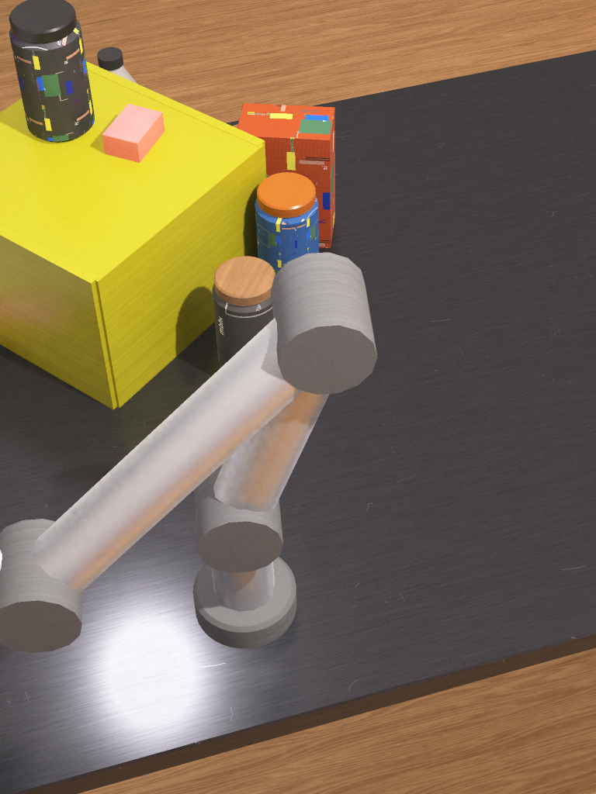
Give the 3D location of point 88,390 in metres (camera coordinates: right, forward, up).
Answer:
(-0.228, 1.516, 0.007)

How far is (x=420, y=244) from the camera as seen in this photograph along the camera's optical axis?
66.08 inches

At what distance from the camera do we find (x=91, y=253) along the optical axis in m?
1.401

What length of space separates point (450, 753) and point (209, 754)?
3.342 feet

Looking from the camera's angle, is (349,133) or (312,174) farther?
(349,133)

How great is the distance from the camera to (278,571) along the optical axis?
4.319ft

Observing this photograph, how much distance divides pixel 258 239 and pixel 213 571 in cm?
43.7

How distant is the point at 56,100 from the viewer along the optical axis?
1.479m

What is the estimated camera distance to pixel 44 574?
1096 millimetres

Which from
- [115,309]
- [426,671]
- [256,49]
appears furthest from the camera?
[256,49]

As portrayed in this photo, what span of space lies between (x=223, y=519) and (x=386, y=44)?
256.7 cm

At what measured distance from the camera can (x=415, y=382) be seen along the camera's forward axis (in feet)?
5.004

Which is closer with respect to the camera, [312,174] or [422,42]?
[312,174]

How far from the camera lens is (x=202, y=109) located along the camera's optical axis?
335.4 cm

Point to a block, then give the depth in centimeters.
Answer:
[133, 132], 149.1 centimeters

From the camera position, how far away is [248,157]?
1.502 meters

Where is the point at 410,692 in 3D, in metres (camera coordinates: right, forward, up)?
(0.104, 1.283, -0.272)

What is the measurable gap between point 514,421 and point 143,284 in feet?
1.366
